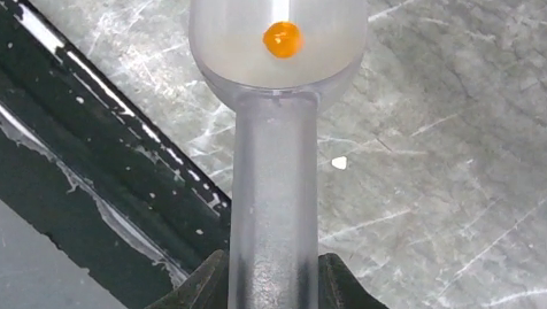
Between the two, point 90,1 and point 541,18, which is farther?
point 90,1

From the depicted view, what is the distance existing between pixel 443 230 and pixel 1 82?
0.311 meters

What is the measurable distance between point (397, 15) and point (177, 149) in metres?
0.165

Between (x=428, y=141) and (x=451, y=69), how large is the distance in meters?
0.047

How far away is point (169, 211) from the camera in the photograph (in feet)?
1.149

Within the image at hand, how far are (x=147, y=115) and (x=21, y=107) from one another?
0.086 metres

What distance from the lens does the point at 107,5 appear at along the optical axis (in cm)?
32.2

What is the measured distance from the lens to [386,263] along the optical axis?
1.131 feet

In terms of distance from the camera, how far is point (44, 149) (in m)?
0.345

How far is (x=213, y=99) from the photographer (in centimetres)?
32.9

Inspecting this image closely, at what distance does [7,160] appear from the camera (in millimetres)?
349

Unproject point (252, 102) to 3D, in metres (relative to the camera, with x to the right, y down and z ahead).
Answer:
(-0.006, -0.015, 0.150)

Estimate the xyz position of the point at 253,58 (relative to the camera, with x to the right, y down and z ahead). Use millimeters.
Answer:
(-6, -28, 152)

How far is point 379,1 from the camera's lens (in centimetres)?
30.4

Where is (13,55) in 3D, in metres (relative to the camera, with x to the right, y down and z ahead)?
(-0.168, -0.063, 0.335)

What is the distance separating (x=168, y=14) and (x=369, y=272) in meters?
0.218

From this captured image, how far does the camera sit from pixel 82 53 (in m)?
0.331

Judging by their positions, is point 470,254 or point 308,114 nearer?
point 308,114

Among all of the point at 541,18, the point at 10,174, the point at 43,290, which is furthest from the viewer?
the point at 43,290

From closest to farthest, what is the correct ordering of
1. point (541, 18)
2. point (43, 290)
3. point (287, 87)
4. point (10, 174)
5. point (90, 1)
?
1. point (287, 87)
2. point (541, 18)
3. point (90, 1)
4. point (10, 174)
5. point (43, 290)

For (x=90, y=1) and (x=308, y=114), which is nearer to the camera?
(x=308, y=114)

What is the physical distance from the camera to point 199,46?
162 millimetres

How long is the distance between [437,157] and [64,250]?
270 mm
